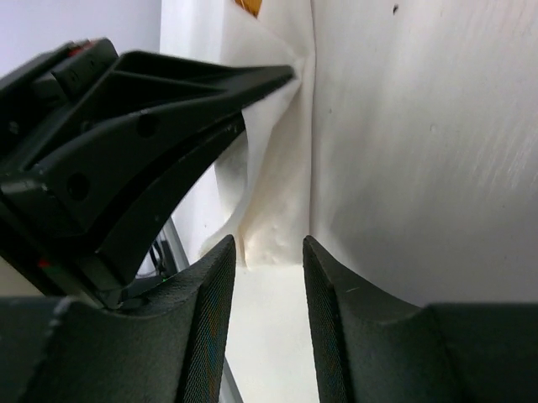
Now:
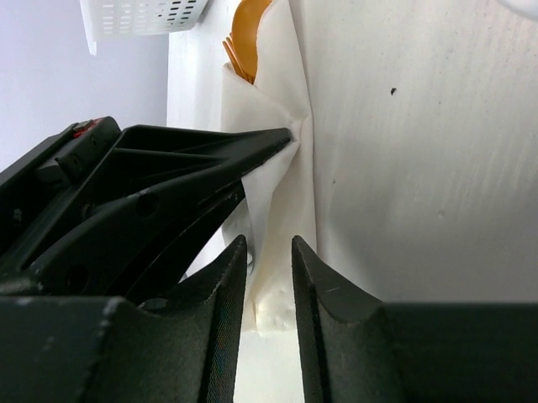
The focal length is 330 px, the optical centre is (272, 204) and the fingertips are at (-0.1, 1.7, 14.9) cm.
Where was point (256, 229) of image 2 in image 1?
[253, 161]
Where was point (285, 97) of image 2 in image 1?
[289, 34]
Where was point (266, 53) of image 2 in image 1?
out of view
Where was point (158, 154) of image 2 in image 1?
[158, 80]
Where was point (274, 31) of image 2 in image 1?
out of view
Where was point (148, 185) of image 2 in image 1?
[148, 107]
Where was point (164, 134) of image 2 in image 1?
[163, 62]
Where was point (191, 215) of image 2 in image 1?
[190, 142]
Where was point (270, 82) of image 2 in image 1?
[275, 17]
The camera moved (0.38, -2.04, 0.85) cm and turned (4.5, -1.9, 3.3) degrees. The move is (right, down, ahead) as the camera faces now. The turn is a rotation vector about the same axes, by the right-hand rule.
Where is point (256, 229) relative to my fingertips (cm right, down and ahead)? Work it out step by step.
Same point in image 1: (253, 161)
Lens distortion: small
With the camera's turn undone = (253, 161) rotated by (-4.5, 1.9, -3.3) degrees = (262, 188)
Disparity in y = 188 - 229 = -41 px
Pixels from centre = 188 - 204 = -16 px
Depth = (focal length · move down - pixels from centre · move ahead) / disparity = (330 · (-2.04) - (-16) · 0.85) / (-41) = (-673.2 - (-13.6)) / (-41) = -659.6 / (-41) = 16.1 cm
Right of the camera = (x - centre x) · depth / focal length = (256 - 272) · 16.1 / 330 = -0.8 cm
Down from the camera = (y - centre y) · depth / focal length = (229 - 204) · 16.1 / 330 = 1.2 cm
Offset = (right, down, depth) - fingertips = (-0.8, 1.2, 16.1) - (-0.1, 1.7, 14.9) = (-0.7, -0.5, 1.2) cm
If I closed now, would that point be between the fingertips? maybe
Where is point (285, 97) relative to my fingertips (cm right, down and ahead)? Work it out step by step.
Same point in image 1: (289, 34)
Lens distortion: small
With the camera's turn undone = (289, 34) rotated by (-4.5, 1.9, -3.3) degrees = (290, 64)
Disparity in y = 64 - 97 = -33 px
Pixels from centre = 64 - 204 = -140 px
Depth = (focal length · move down - pixels from centre · move ahead) / disparity = (330 · (-2.04) - (-140) · 0.85) / (-33) = (-673.2 - (-119)) / (-33) = -554.2 / (-33) = 16.8 cm
Right of the camera = (x - centre x) · depth / focal length = (285 - 272) · 16.8 / 330 = 0.7 cm
Down from the camera = (y - centre y) · depth / focal length = (97 - 204) · 16.8 / 330 = -5.4 cm
Offset = (right, down, depth) - fingertips = (0.7, -5.4, 16.8) - (-0.1, 1.7, 14.9) = (0.8, -7.1, 1.9) cm
If I closed now, would that point be between the fingertips? no
